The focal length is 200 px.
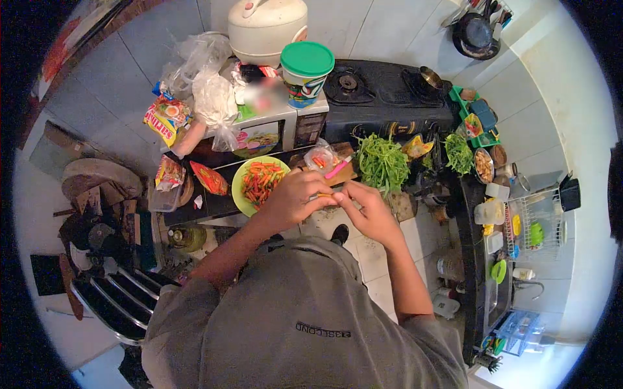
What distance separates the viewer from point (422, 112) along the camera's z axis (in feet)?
2.55

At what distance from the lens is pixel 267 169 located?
2.194ft

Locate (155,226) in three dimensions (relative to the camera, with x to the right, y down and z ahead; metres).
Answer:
(-1.340, 0.271, 1.213)

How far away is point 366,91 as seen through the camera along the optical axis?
2.382ft

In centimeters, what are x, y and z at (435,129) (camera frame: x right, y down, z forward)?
(56.3, -31.0, 81.1)

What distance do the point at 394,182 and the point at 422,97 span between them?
18.50 inches

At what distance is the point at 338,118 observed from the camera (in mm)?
720

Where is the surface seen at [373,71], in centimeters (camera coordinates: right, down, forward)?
(24.0, -53.3, 73.8)

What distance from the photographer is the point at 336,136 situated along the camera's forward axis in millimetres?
728

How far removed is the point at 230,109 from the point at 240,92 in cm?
7.3

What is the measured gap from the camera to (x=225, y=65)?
18.44 inches

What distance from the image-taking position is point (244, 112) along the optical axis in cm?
45.5

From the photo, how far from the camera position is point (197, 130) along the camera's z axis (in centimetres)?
40.5

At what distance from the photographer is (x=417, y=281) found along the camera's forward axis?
1.137 ft

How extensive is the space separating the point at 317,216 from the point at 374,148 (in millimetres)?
902
